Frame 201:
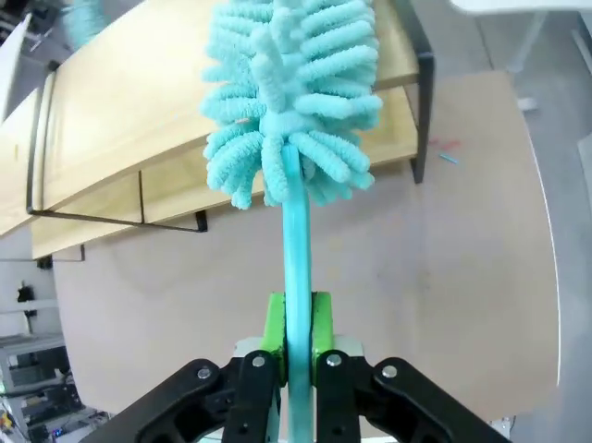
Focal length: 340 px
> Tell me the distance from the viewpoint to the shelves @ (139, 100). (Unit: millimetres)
259
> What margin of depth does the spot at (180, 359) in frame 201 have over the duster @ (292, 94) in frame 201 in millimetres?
526
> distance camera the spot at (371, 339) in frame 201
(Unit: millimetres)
516
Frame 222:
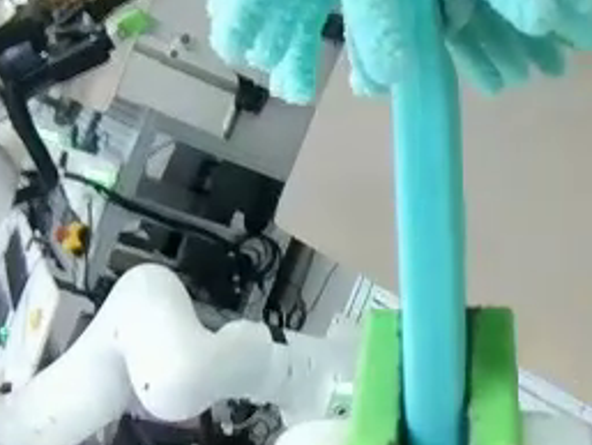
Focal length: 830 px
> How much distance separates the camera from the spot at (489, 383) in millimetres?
119
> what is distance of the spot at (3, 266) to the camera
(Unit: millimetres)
3184
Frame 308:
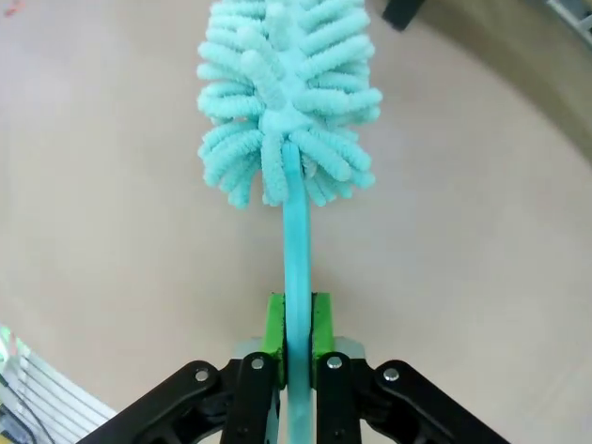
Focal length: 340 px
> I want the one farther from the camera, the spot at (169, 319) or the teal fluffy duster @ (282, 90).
spot at (169, 319)
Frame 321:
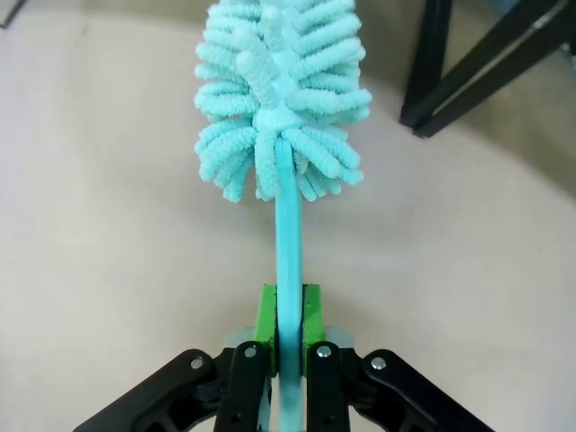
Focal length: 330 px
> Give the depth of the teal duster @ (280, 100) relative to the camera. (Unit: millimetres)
112
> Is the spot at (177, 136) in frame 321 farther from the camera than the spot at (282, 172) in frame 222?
no
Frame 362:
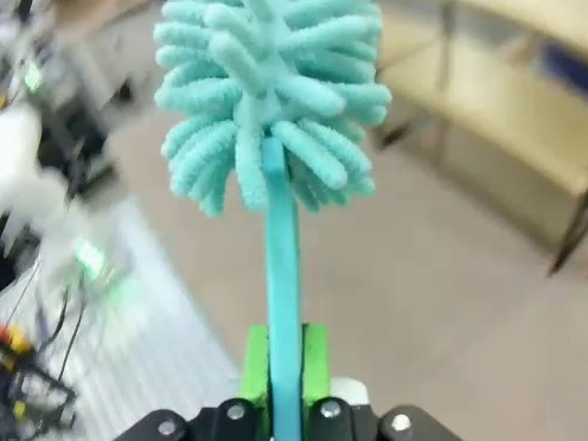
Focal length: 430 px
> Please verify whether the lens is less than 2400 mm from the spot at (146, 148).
yes
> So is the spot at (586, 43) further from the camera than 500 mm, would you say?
no
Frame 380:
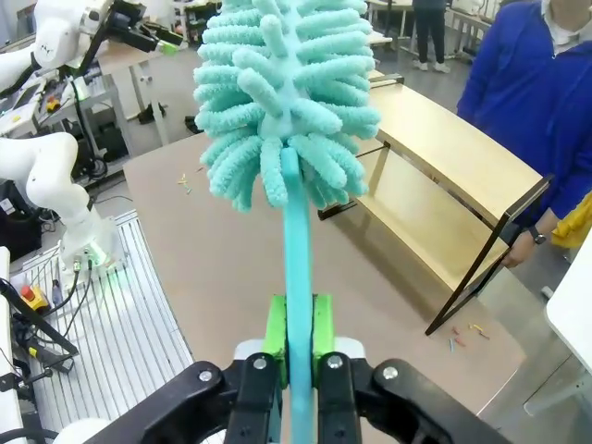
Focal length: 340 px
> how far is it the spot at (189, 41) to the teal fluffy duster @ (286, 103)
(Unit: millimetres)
5537
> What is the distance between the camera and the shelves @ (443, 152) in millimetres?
502
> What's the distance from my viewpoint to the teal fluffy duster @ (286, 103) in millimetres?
110
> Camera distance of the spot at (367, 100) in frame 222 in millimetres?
1242
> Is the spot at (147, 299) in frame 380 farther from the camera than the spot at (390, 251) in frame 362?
yes
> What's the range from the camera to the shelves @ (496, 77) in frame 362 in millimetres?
617
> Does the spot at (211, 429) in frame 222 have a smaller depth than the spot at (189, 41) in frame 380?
yes
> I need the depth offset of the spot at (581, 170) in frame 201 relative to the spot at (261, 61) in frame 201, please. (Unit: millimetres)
975
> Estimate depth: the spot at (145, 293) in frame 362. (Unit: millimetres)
877
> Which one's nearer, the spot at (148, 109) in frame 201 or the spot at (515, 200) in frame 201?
spot at (148, 109) in frame 201
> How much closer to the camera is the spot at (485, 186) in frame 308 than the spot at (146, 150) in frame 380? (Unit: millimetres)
2327
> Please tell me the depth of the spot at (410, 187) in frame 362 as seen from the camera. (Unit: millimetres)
726
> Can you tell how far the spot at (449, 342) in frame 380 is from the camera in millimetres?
630
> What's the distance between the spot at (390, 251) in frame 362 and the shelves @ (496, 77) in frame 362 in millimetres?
334
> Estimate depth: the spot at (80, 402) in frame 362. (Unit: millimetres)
726
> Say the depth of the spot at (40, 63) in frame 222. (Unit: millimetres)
800
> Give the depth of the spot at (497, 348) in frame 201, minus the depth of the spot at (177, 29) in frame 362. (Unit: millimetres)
329
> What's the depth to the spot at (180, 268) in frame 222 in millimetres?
2985
